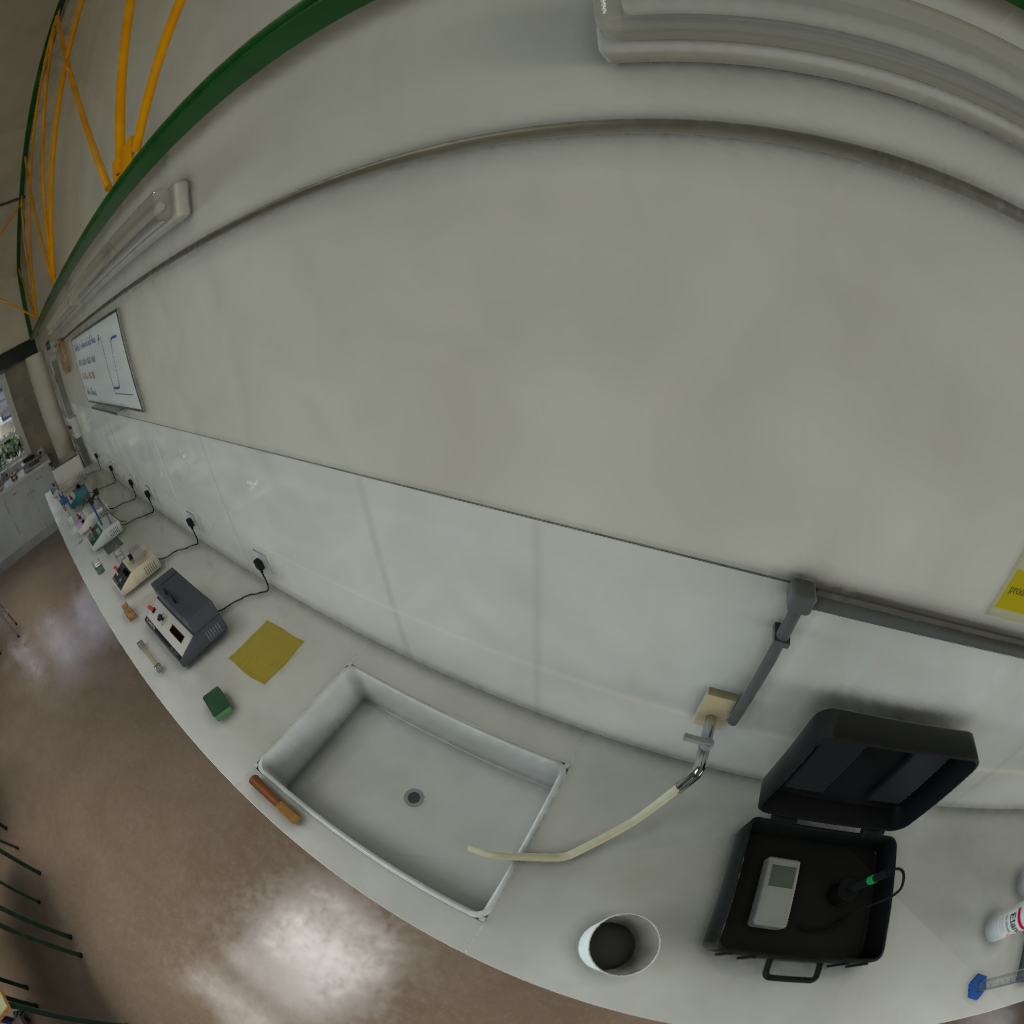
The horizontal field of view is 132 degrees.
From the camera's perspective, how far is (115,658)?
217.7 centimetres

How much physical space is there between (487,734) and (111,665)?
3.09 meters

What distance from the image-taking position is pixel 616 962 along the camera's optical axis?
0.51 meters

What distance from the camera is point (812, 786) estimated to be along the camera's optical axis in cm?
62.9

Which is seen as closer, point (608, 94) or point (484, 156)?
point (608, 94)

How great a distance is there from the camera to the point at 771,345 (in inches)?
16.53

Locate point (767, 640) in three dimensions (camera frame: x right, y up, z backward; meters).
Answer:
(0.413, -0.208, -0.614)

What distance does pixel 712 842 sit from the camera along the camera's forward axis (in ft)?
2.29

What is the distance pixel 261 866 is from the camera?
50.78 inches

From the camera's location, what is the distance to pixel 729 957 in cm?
46.7

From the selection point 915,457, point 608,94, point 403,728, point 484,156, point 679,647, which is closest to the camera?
point 608,94

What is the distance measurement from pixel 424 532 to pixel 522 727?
54.6 centimetres

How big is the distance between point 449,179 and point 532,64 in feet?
0.65

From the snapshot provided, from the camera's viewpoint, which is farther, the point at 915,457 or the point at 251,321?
the point at 251,321

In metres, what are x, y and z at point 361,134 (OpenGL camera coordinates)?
(-0.230, 0.576, -0.475)

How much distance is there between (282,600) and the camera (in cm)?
139.0

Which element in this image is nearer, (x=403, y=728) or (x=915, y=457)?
(x=915, y=457)

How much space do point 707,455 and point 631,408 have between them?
4.56 inches

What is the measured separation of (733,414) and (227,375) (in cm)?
112.6

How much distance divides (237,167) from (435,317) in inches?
24.38

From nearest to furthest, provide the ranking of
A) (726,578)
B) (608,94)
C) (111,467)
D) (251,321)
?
(608,94), (726,578), (251,321), (111,467)

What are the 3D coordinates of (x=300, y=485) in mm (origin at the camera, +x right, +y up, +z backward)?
(-518, 65, -1000)

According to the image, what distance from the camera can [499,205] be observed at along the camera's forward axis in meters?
0.47
